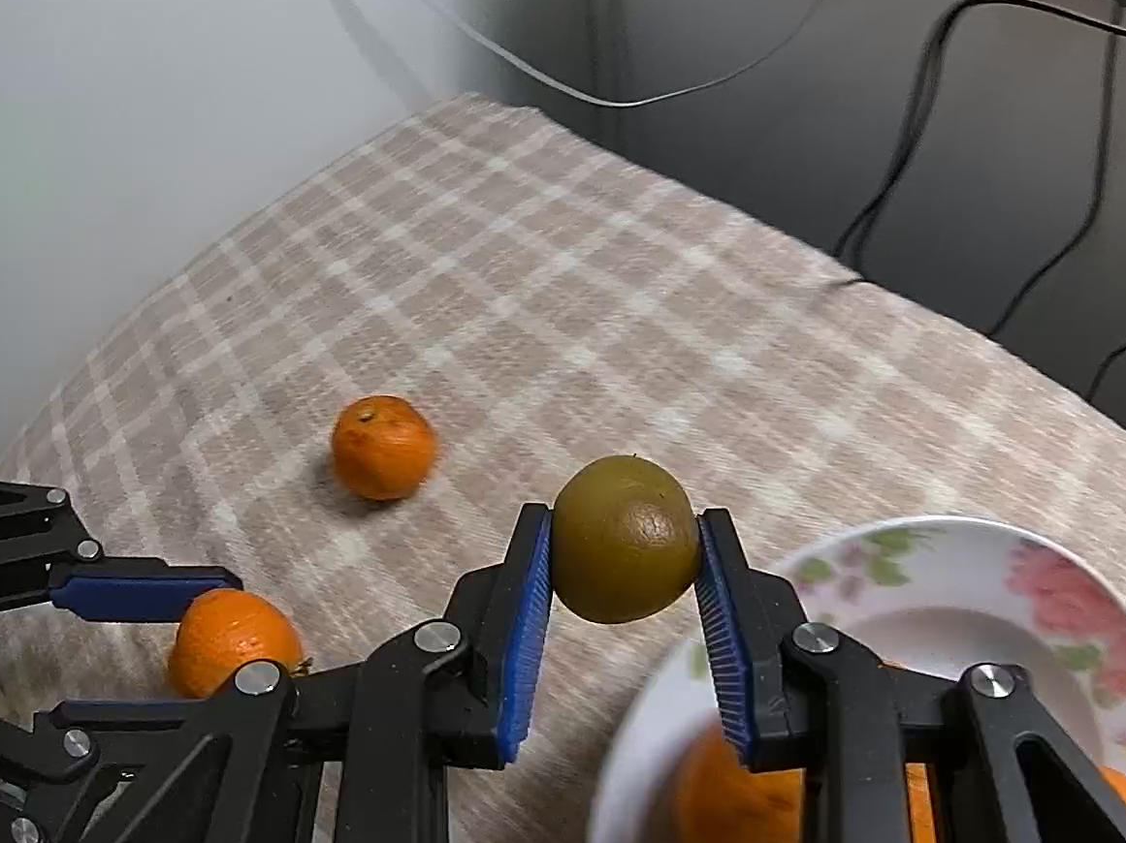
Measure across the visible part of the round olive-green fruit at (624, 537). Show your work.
Physical size ≈ 3.3 cm
Endpoints: (623, 454), (627, 622)
Size in pixels = √((627 − 623)² + (622 − 454)²) = 168 px
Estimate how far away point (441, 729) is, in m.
0.064
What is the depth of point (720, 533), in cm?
10.9
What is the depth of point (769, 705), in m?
0.068
